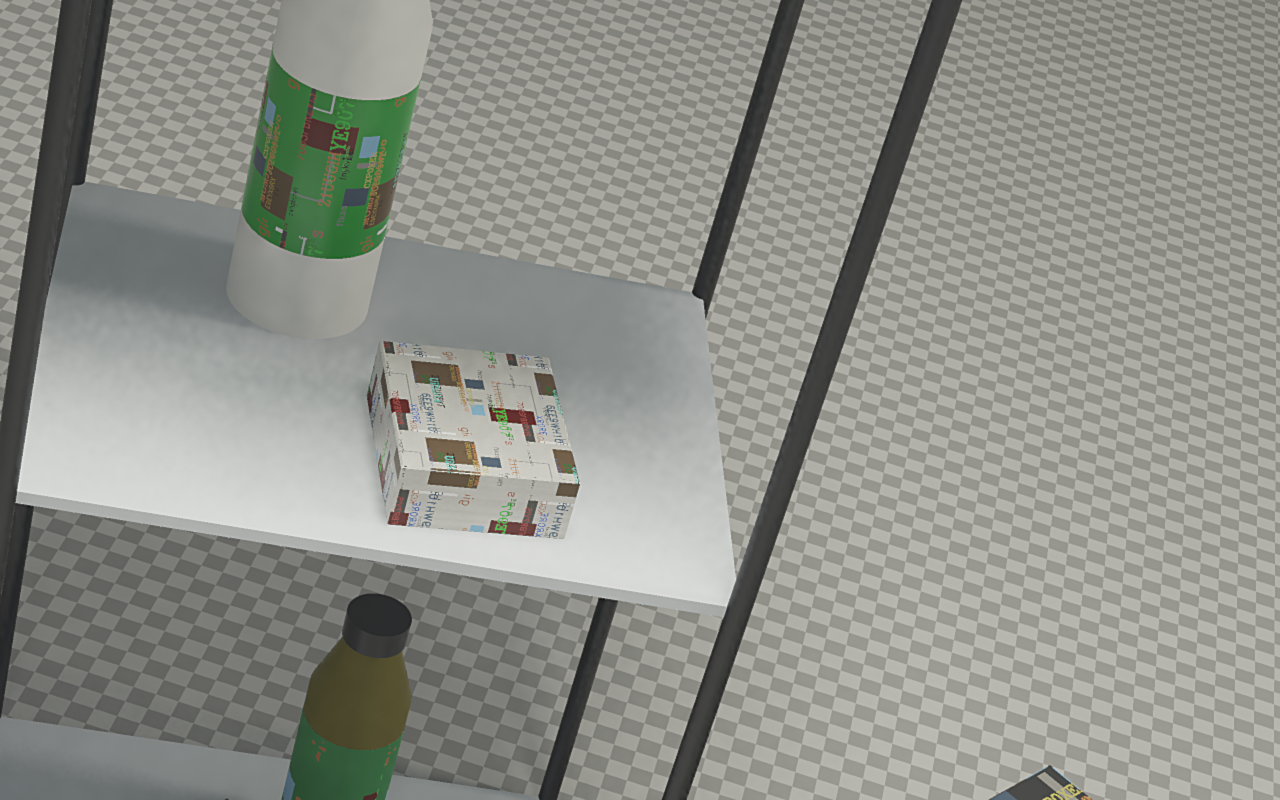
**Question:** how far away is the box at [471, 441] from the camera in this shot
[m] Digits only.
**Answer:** 1.09

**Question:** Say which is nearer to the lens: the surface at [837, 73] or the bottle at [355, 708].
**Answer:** bottle at [355, 708]

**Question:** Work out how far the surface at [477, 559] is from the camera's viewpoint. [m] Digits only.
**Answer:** 1.08

